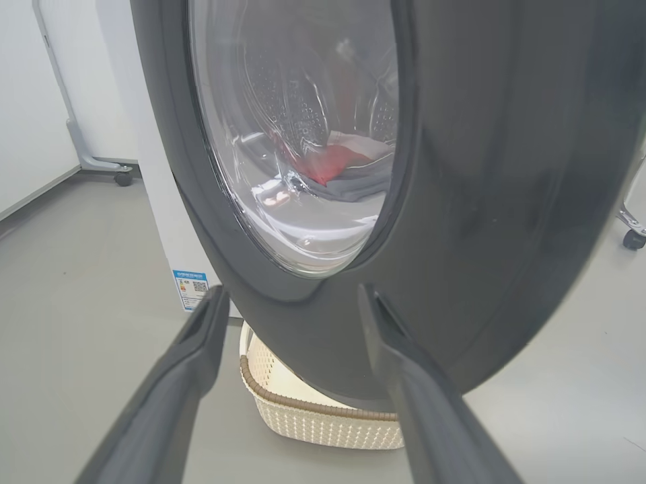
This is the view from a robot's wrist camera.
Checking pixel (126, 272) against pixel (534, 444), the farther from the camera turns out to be pixel (126, 272).
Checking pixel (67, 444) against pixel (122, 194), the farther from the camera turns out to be pixel (122, 194).
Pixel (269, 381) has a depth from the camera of 540 millimetres.
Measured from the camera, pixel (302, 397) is 538 millimetres away.
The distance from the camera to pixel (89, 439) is 452 millimetres.
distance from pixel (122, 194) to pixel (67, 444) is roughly 899 millimetres
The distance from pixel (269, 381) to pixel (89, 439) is 292 millimetres.
